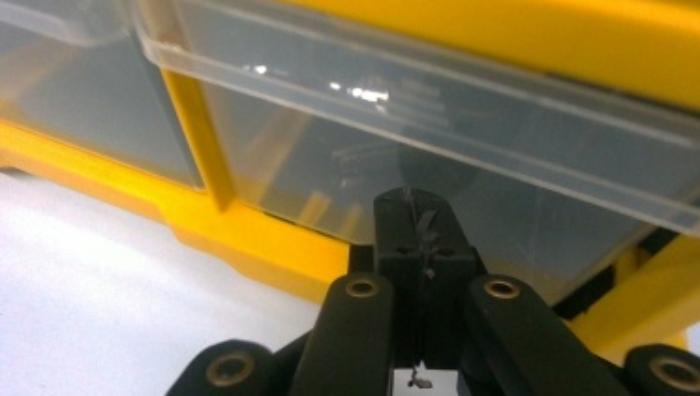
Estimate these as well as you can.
### Does the point at x=19, y=122 appear closer to the camera than the point at x=244, y=250 in this picture?
No

### How far off is the point at x=333, y=141 from the point at x=603, y=243 (inches)?
2.7 inches

### How do the point at x=603, y=243 and the point at x=254, y=297 compare, which is closer to the camera?
The point at x=603, y=243

